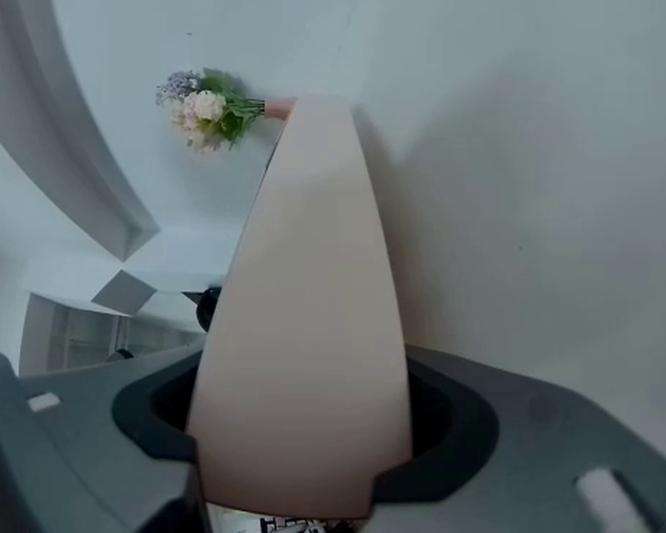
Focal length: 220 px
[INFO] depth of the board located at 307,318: 94mm.
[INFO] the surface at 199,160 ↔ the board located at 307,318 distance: 621mm.
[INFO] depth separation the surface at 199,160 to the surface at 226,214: 282mm.
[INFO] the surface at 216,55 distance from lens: 251mm.
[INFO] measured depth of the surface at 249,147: 487mm.
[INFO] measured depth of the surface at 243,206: 732mm.
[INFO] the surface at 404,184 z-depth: 190mm.
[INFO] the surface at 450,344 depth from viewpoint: 144mm.
